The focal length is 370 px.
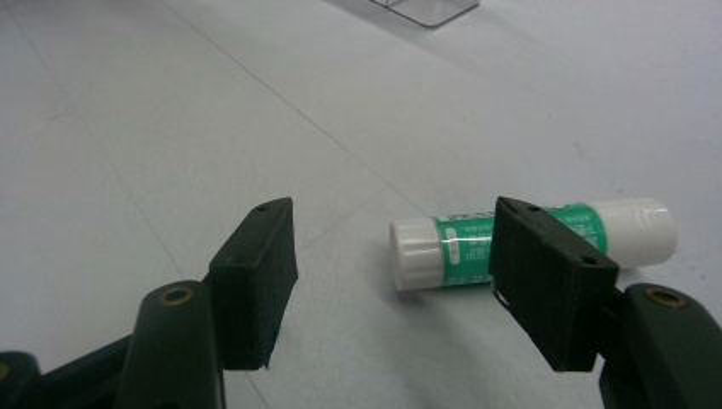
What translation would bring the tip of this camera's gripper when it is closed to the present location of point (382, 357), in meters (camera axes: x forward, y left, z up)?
(0.014, 0.001, -0.046)

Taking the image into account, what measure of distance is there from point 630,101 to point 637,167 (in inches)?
2.04

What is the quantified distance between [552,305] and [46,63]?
0.309m

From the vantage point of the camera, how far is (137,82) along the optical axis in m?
0.223

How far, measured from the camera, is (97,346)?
0.427 feet

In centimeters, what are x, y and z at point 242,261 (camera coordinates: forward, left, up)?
(6.9, 2.2, -1.1)

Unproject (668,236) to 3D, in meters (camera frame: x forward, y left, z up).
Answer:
(0.127, -0.107, -0.011)

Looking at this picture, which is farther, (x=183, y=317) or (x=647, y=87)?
(x=647, y=87)

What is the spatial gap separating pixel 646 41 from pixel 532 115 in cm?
11.7

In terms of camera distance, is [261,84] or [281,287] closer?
[281,287]

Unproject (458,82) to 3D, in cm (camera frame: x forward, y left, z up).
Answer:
(21.6, -5.8, 7.1)

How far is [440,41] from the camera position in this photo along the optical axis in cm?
24.2

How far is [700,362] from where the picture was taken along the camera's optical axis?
0.050 metres

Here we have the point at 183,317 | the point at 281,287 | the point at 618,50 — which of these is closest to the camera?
the point at 183,317

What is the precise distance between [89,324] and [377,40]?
0.219 meters

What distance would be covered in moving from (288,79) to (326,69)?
0.024m

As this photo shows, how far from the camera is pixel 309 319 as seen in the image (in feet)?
0.442

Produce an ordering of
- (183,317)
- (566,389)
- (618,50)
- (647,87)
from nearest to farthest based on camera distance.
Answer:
(183,317), (566,389), (647,87), (618,50)

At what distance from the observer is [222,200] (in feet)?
0.551

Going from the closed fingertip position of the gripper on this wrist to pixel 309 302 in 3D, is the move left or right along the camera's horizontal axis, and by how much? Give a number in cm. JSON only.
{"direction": "left", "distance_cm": 2.8}

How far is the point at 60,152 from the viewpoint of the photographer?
0.617 feet

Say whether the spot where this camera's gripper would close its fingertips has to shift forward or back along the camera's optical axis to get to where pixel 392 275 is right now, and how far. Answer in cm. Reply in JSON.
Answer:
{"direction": "forward", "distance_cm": 3.2}

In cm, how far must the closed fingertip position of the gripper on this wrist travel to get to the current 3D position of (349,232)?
4.6

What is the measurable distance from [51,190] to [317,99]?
0.137 metres

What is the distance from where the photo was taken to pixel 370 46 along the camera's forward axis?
0.240 meters

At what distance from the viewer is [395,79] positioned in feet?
0.720

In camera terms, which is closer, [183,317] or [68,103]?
[183,317]
